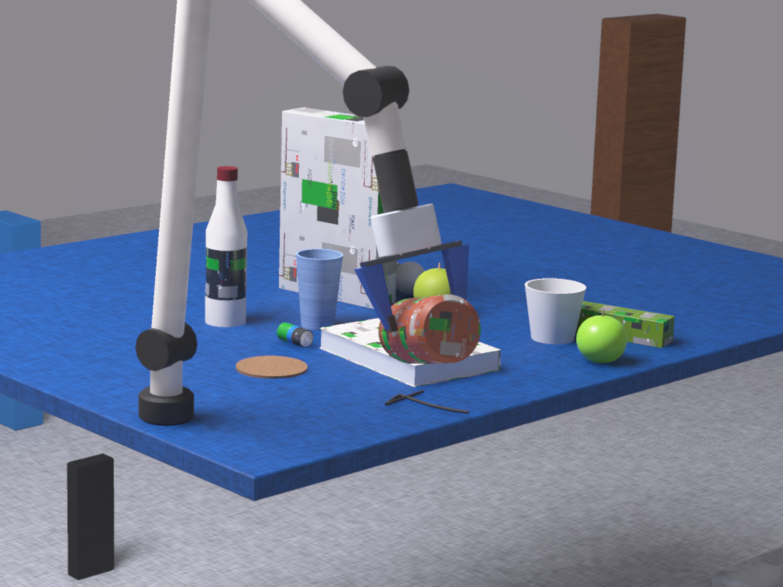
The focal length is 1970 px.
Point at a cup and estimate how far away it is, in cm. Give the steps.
Pixel: (318, 287)
Endpoints: (319, 249), (319, 329)
Size in pixels = 329 - 249 = 80 px
Physical size ≈ 12.2 cm
Depth = focal length * physical size / size in pixels = 1970 * 12.2 / 80 = 300.4 cm
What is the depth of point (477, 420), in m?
2.50
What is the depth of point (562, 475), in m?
5.04
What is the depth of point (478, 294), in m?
3.11
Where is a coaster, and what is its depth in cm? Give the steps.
Pixel: (271, 367)
Endpoints: (236, 367), (307, 367)
Size in pixels = 307 - 236 = 71 px
Physical size ≈ 9.5 cm
Depth = focal length * physical size / size in pixels = 1970 * 9.5 / 71 = 263.6 cm
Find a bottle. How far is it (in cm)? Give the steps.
Pixel: (226, 255)
Endpoints: (225, 326), (227, 166)
Size in pixels = sqrt((227 - 225)^2 + (326 - 166)^2) = 160 px
Physical size ≈ 23.6 cm
Depth = focal length * physical size / size in pixels = 1970 * 23.6 / 160 = 290.6 cm
